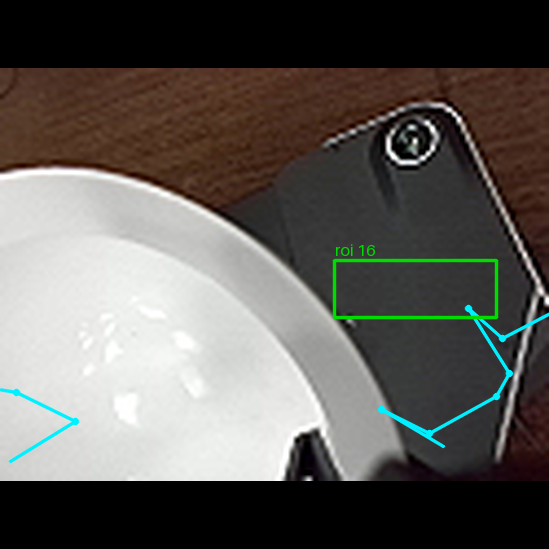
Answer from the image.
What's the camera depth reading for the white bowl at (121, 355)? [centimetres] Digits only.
14.9

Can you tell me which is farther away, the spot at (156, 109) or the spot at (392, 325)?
spot at (156, 109)

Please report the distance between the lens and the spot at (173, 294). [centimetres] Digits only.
14.5

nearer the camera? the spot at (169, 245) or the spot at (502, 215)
spot at (169, 245)

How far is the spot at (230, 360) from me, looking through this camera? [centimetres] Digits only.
14.5

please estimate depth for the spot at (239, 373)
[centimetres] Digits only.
14.5

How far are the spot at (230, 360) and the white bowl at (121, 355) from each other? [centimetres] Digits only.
4.2

